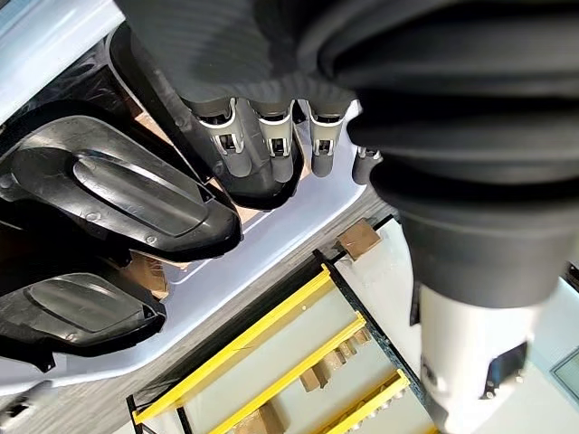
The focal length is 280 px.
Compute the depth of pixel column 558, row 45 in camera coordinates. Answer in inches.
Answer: The depth is 1.5 inches.
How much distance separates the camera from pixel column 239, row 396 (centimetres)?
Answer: 137.6 centimetres, roughly.
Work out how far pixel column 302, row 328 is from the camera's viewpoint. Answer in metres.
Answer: I'd estimate 1.418 metres.
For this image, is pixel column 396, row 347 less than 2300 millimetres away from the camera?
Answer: Yes
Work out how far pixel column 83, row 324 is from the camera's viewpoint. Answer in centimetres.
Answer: About 35.0 centimetres.
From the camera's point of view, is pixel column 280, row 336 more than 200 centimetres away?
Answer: No
